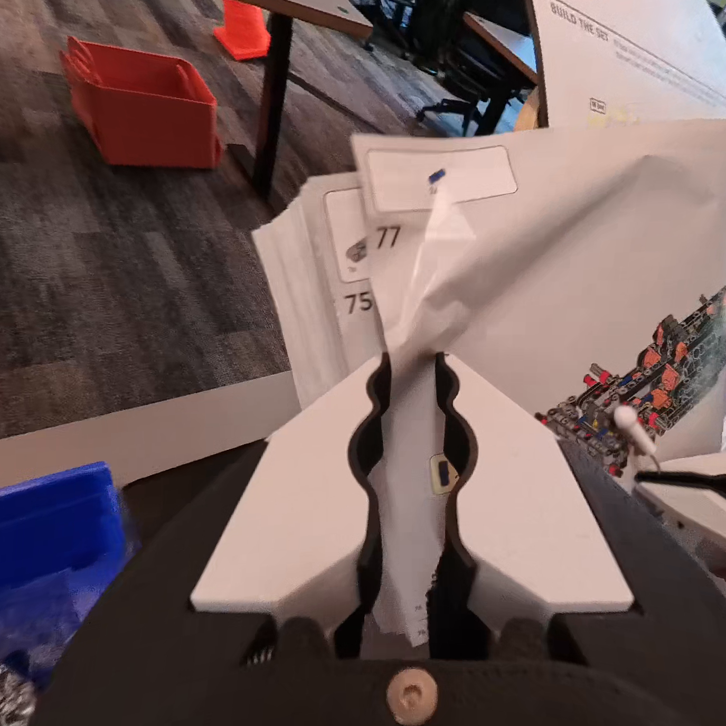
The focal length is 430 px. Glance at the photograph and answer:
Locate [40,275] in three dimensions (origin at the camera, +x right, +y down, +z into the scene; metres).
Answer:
(-0.901, -0.239, 1.388)

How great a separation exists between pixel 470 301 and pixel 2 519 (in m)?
0.246

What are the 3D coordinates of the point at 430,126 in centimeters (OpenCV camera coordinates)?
(52.6, -166.4, 316.4)

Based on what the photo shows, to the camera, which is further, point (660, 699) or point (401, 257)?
point (401, 257)

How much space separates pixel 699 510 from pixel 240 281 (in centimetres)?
159.3

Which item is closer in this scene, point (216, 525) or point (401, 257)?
point (216, 525)

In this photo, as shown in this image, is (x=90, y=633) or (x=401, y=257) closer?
(x=90, y=633)

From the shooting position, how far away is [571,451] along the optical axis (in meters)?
0.085

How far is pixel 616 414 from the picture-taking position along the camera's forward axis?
0.177m

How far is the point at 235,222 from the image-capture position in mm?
1814

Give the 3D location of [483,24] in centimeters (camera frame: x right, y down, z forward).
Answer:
(62.6, -164.2, 218.2)

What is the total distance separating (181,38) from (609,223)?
322.7 centimetres

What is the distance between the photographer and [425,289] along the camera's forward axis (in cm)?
13.6

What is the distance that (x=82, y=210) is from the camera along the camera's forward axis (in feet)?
5.274

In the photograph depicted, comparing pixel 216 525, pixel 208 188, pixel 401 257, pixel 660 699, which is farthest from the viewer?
pixel 208 188

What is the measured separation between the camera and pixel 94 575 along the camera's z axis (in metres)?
0.276

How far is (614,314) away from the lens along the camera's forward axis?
0.168m

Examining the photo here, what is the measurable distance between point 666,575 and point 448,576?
122mm

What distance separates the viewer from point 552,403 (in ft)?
0.545

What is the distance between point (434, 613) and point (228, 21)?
10.820 feet

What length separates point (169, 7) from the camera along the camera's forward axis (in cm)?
289.0

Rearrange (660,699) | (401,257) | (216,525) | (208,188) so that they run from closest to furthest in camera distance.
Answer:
(660,699) < (216,525) < (401,257) < (208,188)
